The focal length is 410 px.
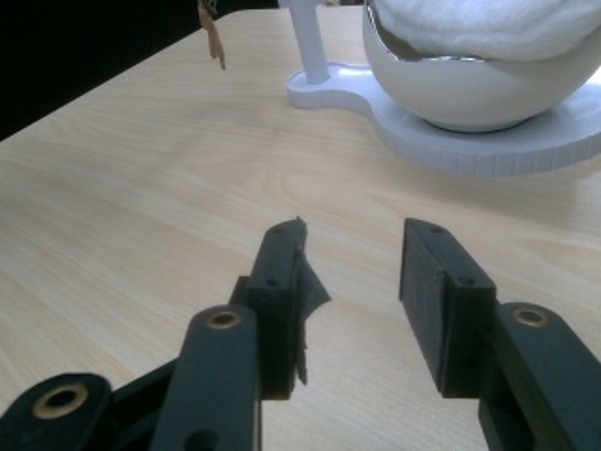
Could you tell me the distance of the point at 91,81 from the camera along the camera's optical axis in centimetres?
60.6

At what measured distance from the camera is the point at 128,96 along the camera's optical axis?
47.0 centimetres

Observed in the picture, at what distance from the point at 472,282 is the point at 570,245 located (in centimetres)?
14.5

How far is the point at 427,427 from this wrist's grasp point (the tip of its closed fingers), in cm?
7.9

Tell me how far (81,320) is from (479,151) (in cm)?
24.0

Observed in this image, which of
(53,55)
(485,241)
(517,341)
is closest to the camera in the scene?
(517,341)

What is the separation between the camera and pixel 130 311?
223mm

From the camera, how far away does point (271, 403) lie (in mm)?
165

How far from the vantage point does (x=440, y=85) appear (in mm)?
202

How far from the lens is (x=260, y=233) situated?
0.797 feet

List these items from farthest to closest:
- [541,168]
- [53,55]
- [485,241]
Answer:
[53,55] → [541,168] → [485,241]

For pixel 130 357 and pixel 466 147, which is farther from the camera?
pixel 466 147

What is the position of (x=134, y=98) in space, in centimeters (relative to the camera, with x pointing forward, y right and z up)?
(46.3, -18.5, 14.2)

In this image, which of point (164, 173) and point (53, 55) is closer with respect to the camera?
point (164, 173)

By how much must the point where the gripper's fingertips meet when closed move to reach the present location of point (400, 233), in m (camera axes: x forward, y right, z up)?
(0.103, 0.040, 0.002)

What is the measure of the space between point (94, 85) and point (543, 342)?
0.68 meters

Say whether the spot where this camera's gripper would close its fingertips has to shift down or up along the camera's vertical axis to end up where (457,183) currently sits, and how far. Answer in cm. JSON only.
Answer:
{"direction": "up", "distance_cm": 3.1}

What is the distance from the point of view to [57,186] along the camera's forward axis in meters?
0.35

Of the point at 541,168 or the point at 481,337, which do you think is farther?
the point at 541,168

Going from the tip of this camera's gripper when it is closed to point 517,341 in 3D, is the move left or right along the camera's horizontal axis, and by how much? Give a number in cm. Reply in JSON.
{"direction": "right", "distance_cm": 2.0}

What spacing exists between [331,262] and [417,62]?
0.361 feet

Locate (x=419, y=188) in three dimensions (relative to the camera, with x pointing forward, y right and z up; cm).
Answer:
(23.6, 7.0, 2.1)

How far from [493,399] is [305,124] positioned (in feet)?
0.92

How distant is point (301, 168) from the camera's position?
28.2cm

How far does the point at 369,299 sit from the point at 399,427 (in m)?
0.06

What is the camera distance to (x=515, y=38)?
0.17m

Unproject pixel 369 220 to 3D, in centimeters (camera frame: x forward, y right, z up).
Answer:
(22.8, 3.9, 0.3)
